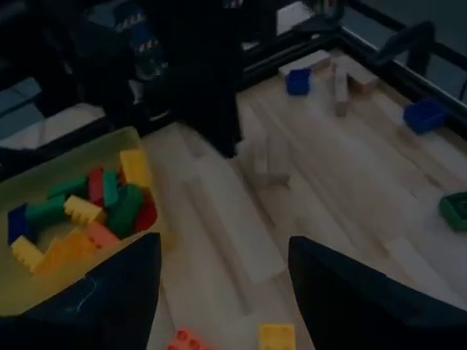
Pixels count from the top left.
vertical TCP jog to the yellow brick at x=278, y=334 in wrist frame: 17 centimetres down
side shift to align with the yellow brick at x=278, y=334: 6 centimetres right
left or right from the gripper to the small blue block at x=424, y=115: Right
